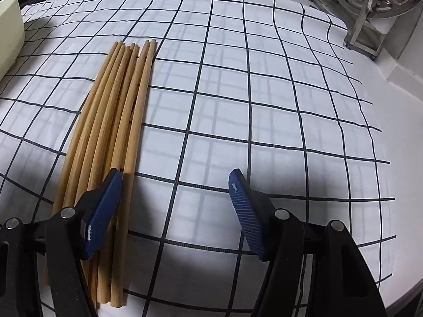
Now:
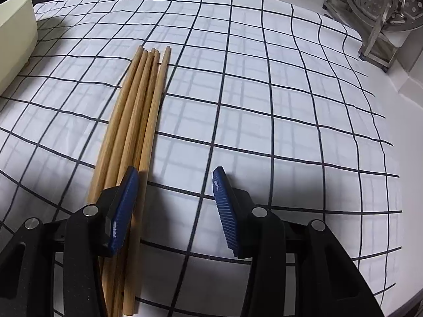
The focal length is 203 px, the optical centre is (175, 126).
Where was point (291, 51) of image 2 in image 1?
[272, 40]
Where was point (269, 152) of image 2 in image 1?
[246, 138]
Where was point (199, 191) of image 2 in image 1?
[173, 177]
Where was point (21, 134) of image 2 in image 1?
[8, 130]
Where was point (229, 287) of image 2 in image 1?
[207, 276]
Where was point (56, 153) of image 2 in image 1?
[39, 146]
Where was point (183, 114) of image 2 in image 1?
[159, 104]
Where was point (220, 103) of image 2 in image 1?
[197, 92]
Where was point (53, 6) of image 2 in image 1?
[41, 7]
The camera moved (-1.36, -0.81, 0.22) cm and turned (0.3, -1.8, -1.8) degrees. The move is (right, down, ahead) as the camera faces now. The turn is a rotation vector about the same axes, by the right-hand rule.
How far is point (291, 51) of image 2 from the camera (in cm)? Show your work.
In image 1: (272, 40)
Lens distortion: too large to triangulate
Estimated depth ≈ 20.9 cm
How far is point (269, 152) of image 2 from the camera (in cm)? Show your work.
In image 1: (246, 138)
Lens distortion: too large to triangulate
Estimated depth ≈ 13.9 cm
